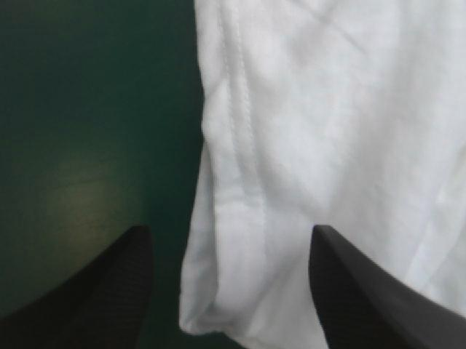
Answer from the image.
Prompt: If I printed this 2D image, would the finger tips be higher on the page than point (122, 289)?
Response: yes

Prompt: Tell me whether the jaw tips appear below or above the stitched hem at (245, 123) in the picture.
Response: below

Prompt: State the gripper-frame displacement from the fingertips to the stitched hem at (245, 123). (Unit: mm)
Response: 4 mm to the right; 39 mm up; 16 mm forward

